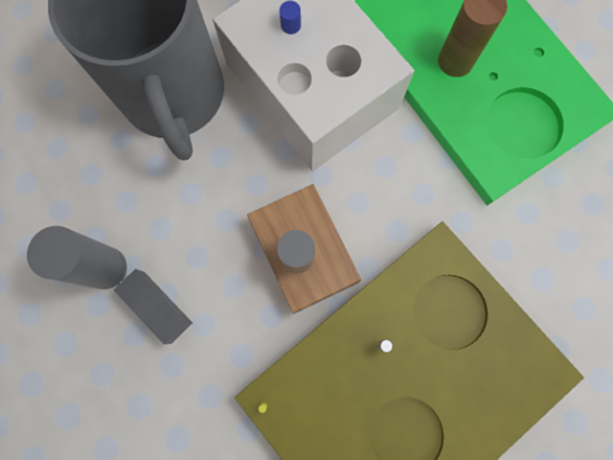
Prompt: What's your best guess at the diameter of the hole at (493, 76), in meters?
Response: 0.007 meters

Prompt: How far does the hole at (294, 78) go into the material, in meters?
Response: 0.011 meters

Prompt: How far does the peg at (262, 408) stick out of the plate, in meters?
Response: 0.009 meters

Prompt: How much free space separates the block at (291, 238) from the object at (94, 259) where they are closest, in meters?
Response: 0.089 meters

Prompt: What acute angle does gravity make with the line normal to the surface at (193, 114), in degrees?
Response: 90 degrees

